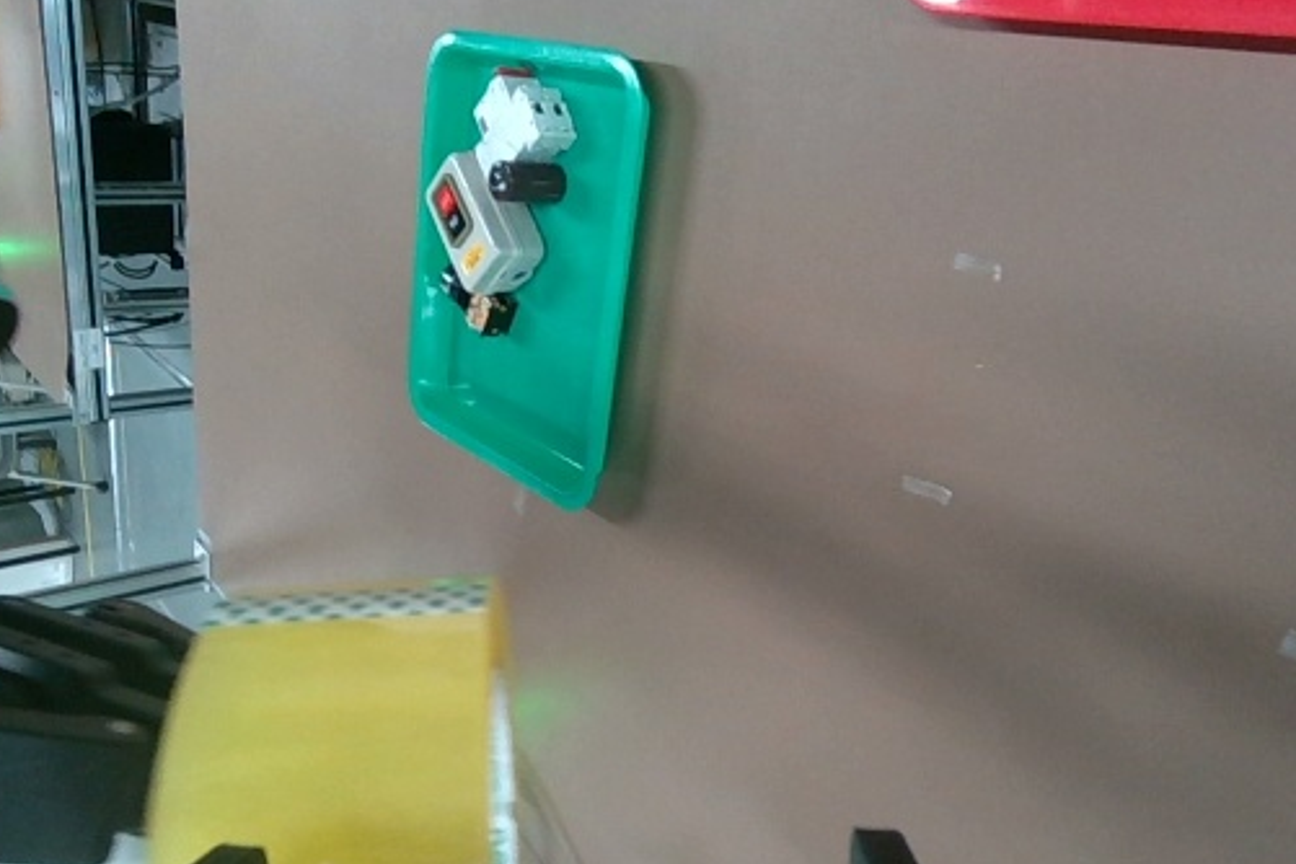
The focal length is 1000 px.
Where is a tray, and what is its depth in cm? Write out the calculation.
Location: (523, 397)
Opposite edges: (493, 464), (545, 43)
Apparent size = √((545 - 493)² + (464 - 43)²) = 424 px
Physical size ≈ 33.0 cm
Distance from the camera = focal length · physical size / apparent size = 1000 · 33.0 / 424 = 77.8 cm
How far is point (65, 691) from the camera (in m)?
0.216
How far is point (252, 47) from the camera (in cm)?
112.6
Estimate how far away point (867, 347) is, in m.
0.590
